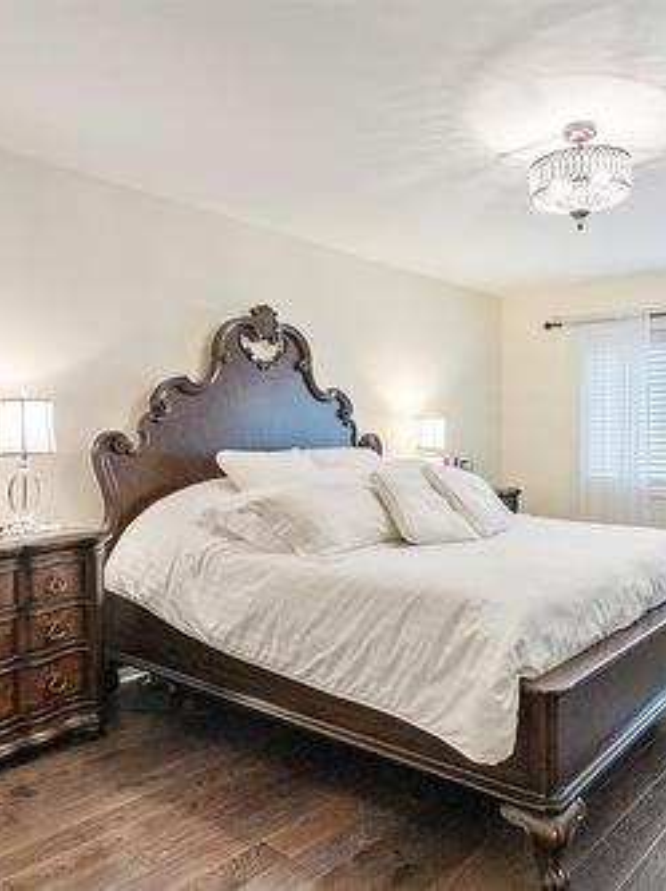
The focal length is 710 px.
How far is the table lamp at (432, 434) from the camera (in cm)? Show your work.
Endpoints: (431, 414), (431, 459)
True size ≈ 30.8 cm
Size in the image = 459 − 414 = 45 px
Distance = focal length × true size ÷ size in the image = 710 × 30.8 ÷ 45 = 486.0 cm
